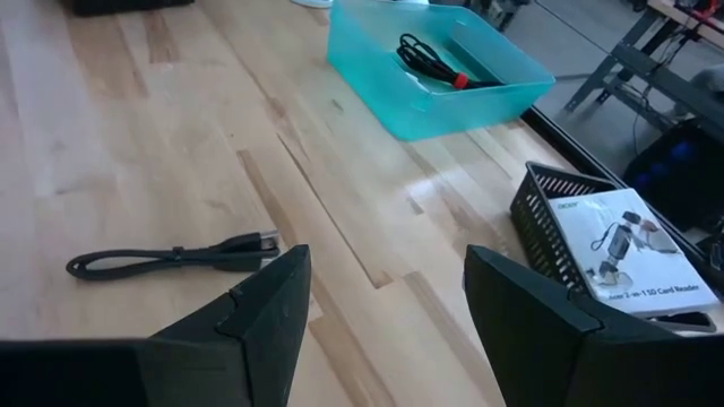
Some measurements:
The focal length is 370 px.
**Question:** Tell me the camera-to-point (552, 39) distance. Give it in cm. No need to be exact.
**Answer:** 369 cm

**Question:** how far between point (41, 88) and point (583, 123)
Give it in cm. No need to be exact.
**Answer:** 313 cm

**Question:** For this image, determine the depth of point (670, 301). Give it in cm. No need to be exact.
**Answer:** 27 cm

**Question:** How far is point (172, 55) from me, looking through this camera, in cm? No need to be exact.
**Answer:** 36 cm

